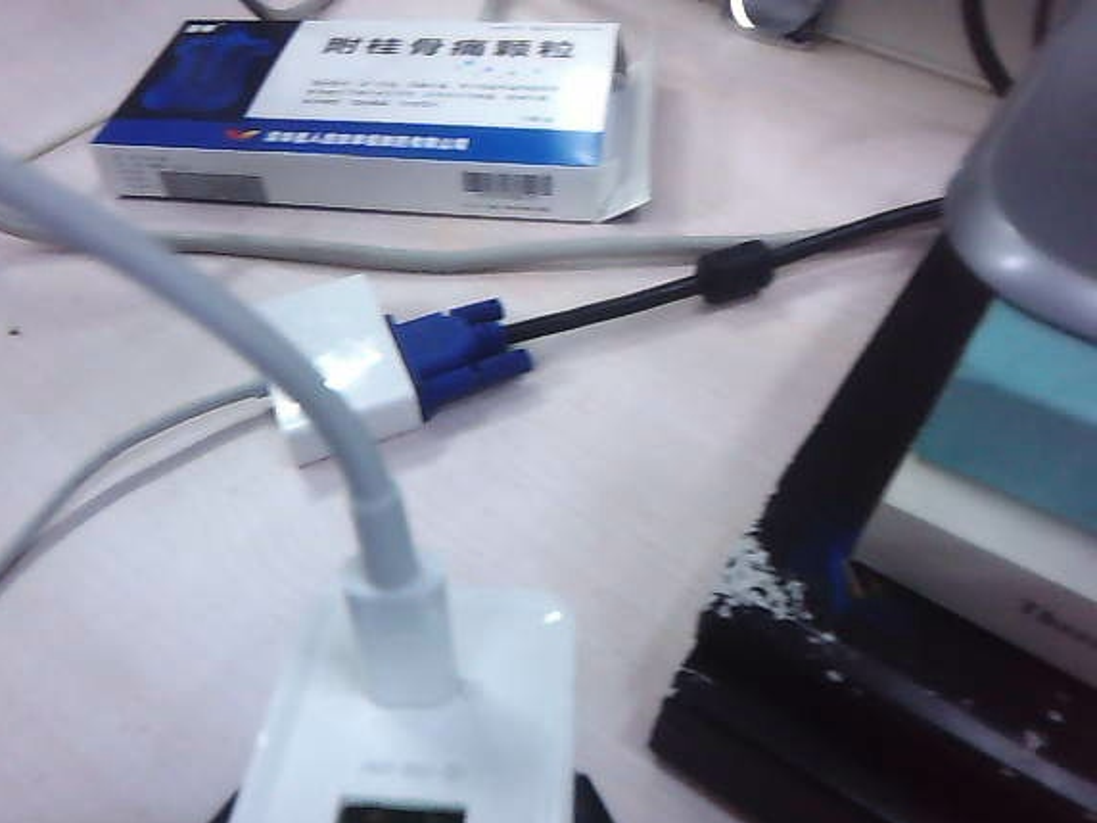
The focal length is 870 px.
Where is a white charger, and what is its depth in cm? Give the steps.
Location: (397, 808)
Edges: (254, 755), (570, 755)
Span in pixels = 570 - 254 = 316 px
Physical span ≈ 3.1 cm
Distance from the camera = focal length · physical span / span in pixels = 870 · 3.1 / 316 = 8.5 cm
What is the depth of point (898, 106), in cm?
34.5
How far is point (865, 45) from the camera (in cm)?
36.9
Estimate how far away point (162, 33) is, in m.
0.415
